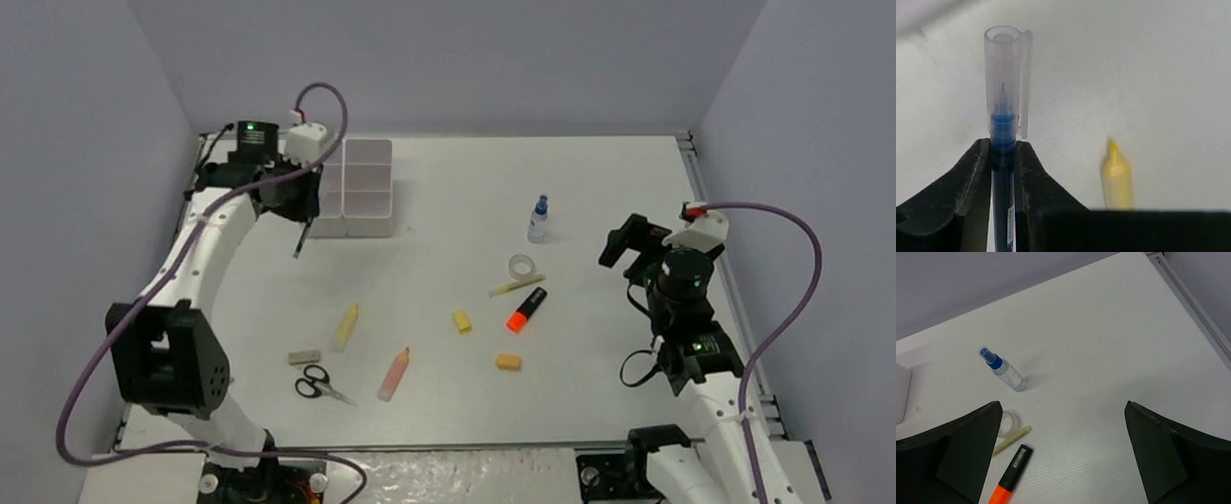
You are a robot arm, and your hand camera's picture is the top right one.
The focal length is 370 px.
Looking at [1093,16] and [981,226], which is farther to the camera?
[1093,16]

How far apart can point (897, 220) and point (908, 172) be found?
0.27 meters

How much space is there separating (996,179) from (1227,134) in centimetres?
25.8

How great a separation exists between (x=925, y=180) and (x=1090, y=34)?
0.19 meters

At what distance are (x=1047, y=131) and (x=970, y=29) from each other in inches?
4.24

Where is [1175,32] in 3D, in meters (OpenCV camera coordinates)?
(0.093, -0.079, 0.318)

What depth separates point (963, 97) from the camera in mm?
306

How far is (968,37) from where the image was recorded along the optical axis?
0.29 metres

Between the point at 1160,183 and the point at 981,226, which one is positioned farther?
the point at 1160,183

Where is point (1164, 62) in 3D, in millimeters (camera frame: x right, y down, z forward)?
(85, -55, 322)

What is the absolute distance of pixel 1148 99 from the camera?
327 millimetres

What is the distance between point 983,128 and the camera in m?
0.31

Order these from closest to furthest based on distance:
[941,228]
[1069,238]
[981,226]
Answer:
[1069,238], [941,228], [981,226]

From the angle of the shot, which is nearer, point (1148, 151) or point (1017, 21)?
point (1017, 21)

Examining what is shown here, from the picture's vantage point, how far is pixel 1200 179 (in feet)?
1.14

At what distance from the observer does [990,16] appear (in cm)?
29.4

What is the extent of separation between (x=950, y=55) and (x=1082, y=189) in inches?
6.45

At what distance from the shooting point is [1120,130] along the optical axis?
329 millimetres

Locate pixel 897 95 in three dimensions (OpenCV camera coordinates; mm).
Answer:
(-140, -26, 297)

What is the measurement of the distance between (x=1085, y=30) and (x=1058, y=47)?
0.03 metres

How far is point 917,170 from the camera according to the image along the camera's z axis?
0.31 meters

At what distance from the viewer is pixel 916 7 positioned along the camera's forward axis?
11.11 inches

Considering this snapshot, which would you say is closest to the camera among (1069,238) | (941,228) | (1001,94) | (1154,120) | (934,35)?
(1069,238)
